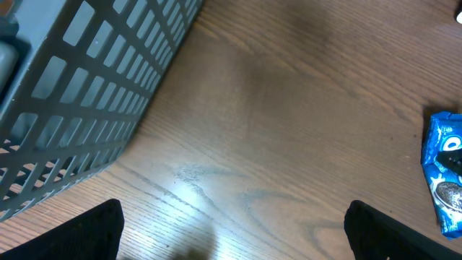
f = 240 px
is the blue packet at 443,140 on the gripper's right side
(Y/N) Y
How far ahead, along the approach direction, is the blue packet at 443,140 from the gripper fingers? 242 mm
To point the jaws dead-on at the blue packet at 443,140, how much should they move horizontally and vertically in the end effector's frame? 322 mm to the right, 97 mm down
